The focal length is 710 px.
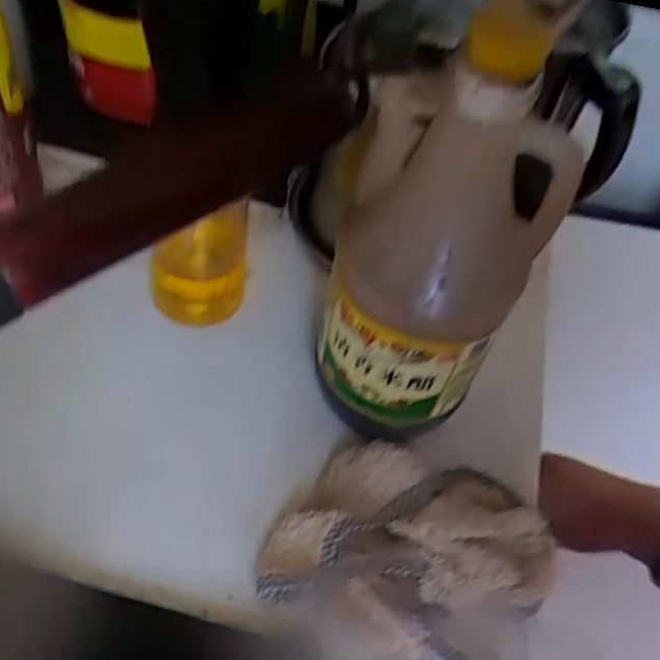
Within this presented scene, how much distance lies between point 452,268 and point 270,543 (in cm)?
16.1

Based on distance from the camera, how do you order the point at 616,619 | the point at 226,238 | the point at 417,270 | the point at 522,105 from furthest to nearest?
the point at 616,619
the point at 226,238
the point at 417,270
the point at 522,105

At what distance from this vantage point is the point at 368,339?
321 mm

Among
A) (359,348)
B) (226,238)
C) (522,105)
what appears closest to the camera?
(522,105)

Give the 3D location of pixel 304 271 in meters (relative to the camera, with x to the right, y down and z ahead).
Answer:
(-0.016, -0.037, 0.452)

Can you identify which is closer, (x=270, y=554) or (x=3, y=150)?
(x=270, y=554)

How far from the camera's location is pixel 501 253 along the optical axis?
0.290 metres

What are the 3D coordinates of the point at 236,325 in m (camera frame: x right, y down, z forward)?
(-0.057, -0.002, 0.432)

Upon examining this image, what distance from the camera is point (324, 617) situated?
0.328m

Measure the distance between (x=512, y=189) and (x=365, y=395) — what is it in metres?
0.126

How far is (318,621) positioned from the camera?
0.328m

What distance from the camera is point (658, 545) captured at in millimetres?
502

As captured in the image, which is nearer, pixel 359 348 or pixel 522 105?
pixel 522 105

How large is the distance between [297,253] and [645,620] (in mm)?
914

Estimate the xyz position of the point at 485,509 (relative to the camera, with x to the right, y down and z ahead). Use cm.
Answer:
(8.1, 9.3, 36.4)

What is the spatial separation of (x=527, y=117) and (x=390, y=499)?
0.621 ft

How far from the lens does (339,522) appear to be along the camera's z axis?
0.332 metres

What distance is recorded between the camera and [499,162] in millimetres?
269

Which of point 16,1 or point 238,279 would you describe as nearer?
point 238,279

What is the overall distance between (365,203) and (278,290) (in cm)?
14.4

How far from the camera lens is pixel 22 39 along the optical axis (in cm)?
49.5

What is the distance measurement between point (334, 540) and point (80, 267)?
17.4 cm

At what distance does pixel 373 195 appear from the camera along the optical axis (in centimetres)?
30.8
